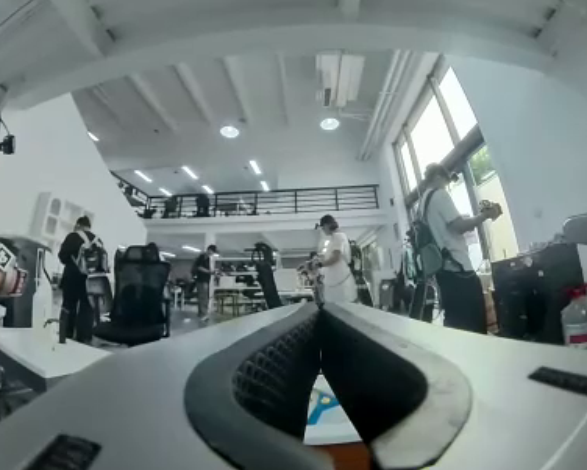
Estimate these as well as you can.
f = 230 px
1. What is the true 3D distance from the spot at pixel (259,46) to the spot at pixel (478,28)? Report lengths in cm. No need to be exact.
178 cm
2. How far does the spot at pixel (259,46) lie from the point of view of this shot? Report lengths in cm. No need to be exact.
134 cm
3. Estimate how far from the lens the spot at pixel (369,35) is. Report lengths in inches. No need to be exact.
48 in
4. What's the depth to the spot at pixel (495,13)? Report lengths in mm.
970 mm
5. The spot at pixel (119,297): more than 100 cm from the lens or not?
Yes
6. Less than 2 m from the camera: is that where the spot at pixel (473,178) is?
No
